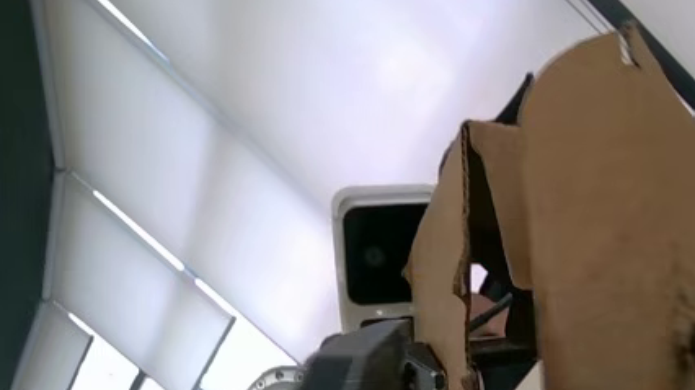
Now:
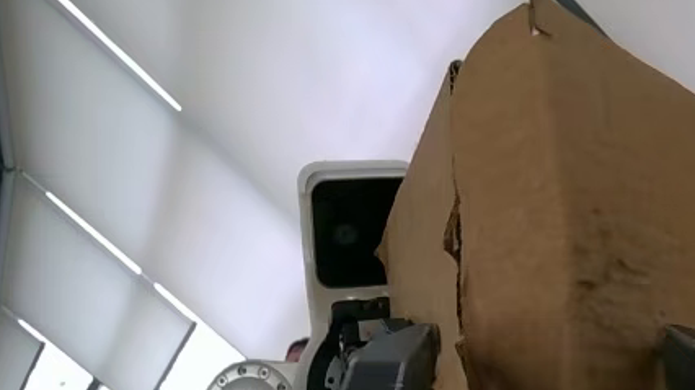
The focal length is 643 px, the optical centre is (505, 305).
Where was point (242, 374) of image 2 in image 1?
[279, 378]
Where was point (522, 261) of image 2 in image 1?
moved
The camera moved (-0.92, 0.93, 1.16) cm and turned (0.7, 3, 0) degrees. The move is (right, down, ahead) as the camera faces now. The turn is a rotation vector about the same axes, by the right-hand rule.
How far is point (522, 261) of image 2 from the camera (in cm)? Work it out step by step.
Match in image 1: it moved, so can't triangulate
Depth ≈ 9.8 cm
